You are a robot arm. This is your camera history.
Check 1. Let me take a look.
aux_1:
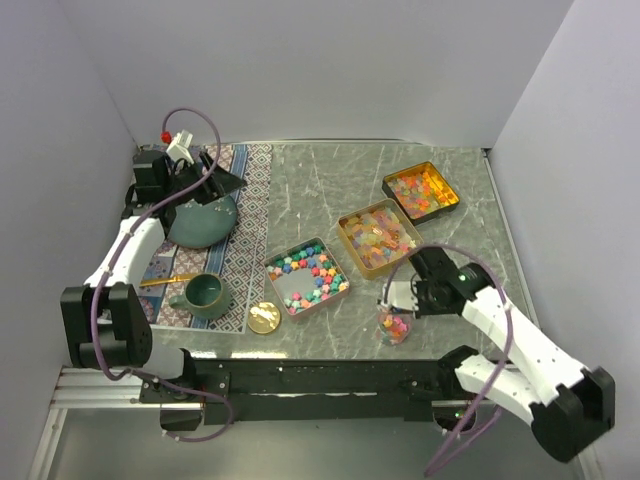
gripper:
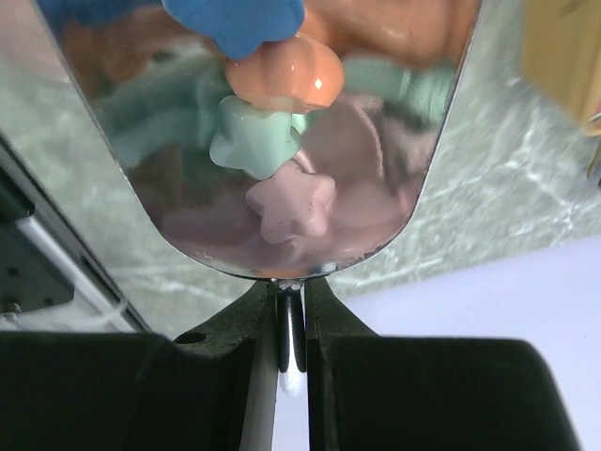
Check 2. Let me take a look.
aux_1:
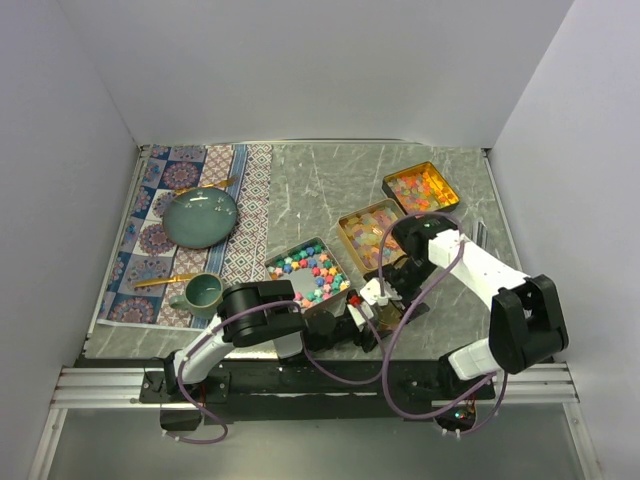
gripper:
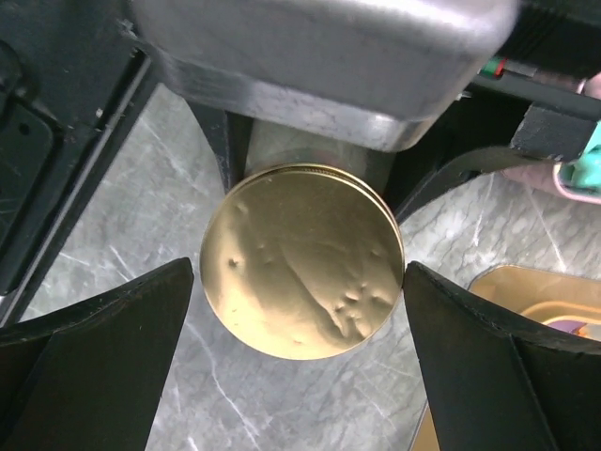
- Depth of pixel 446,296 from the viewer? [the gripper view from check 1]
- 47 centimetres
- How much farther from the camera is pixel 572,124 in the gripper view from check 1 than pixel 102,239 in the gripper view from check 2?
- 6 centimetres
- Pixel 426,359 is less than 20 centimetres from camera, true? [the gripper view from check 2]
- Yep
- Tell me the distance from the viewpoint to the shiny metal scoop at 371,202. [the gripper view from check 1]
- 9 centimetres
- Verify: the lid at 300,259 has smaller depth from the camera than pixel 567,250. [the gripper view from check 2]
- Yep
